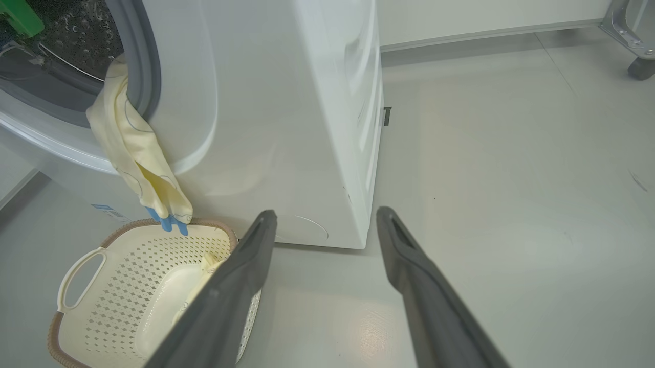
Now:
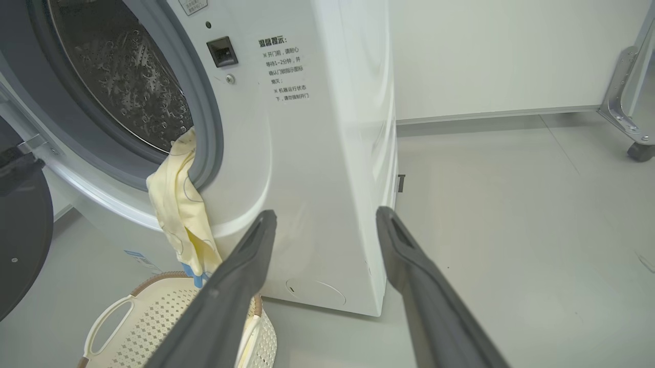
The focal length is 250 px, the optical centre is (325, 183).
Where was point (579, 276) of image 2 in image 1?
[571, 196]
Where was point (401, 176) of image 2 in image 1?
[387, 108]
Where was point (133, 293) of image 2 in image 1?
[103, 245]
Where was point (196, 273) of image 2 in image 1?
[161, 215]
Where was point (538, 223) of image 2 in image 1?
[530, 147]
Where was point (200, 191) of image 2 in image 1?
[147, 119]
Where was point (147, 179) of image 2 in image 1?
[86, 111]
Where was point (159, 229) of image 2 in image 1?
[114, 171]
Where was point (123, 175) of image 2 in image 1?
[57, 111]
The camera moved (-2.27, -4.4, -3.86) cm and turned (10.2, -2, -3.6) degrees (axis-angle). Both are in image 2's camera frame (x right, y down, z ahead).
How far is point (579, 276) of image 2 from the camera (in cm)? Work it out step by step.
Same point in image 1: (571, 196)
Lens distortion: too large to triangulate
Depth by eye ≈ 39.4 cm
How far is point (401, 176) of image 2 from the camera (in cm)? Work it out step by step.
Same point in image 1: (387, 108)
Lens distortion: small
With the camera's turn undone = (387, 108) rotated by (-10.2, 2, 3.6) degrees = (397, 158)
Shift in y = 158 - 176 = -18 px
Pixels from centre = 158 - 183 = -25 px
Depth = (focal length × move down - pixels from centre × move ahead) / shift = (250 × (-4.4) - (-25) × (-3.86)) / (-18) = (-1100 - 96.5) / (-18) = -1196.5 / (-18) = 66.5 cm
